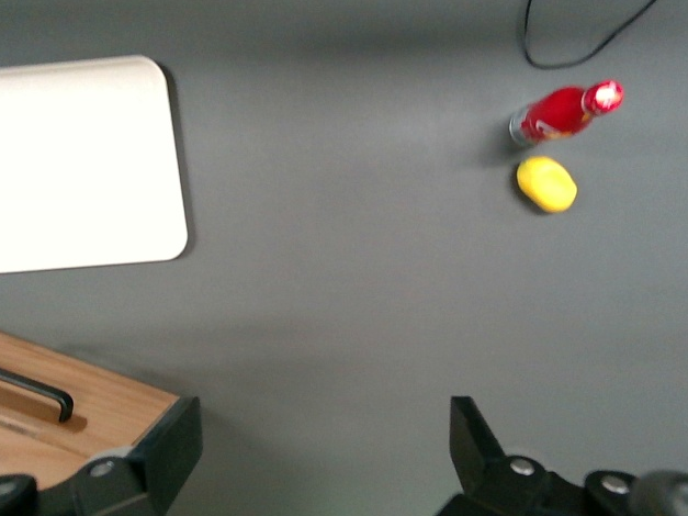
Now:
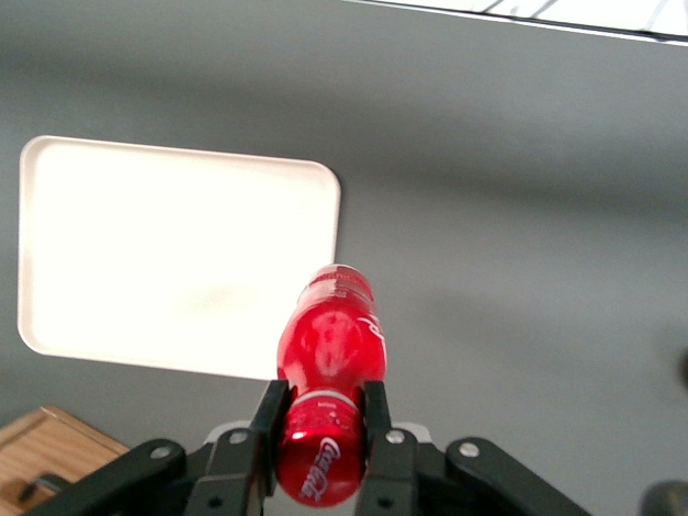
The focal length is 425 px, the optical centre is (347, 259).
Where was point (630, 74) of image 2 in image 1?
out of view
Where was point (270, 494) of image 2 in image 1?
on the gripper
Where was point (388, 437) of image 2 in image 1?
on the gripper
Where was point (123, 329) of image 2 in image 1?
[13, 239]
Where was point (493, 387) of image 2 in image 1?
[342, 228]
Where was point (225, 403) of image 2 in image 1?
[115, 287]
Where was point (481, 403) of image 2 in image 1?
[334, 245]
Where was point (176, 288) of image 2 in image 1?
[48, 193]
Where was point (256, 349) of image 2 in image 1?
[129, 234]
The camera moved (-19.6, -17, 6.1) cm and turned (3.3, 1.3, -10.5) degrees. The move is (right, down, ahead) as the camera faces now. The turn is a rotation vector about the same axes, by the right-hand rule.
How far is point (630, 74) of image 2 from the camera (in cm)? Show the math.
Same point in image 1: out of view, so can't triangulate
Estimated depth ~ 48.6 cm
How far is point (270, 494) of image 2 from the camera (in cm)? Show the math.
Same point in image 1: it moves with the camera, so can't triangulate
Estimated depth ~ 12.0 cm
